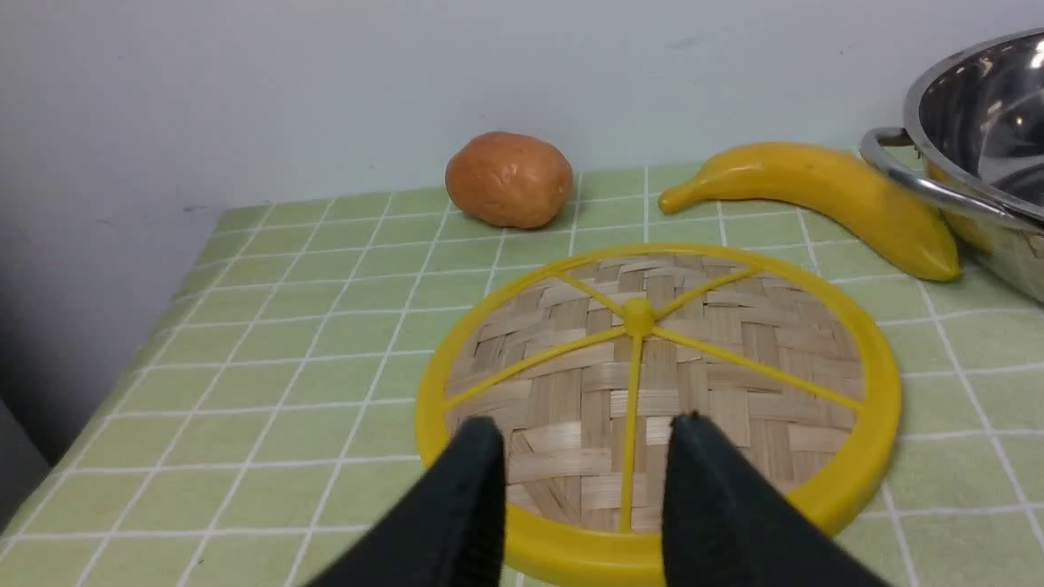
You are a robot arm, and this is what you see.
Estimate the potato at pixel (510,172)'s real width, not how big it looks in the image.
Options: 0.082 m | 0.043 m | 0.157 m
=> 0.082 m
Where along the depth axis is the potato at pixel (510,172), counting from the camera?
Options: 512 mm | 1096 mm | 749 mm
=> 512 mm
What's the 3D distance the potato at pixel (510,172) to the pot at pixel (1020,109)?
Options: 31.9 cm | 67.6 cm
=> 31.9 cm
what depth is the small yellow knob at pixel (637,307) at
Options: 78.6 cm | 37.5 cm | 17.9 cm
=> 37.5 cm
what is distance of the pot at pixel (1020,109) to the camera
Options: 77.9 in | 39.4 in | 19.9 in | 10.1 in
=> 19.9 in
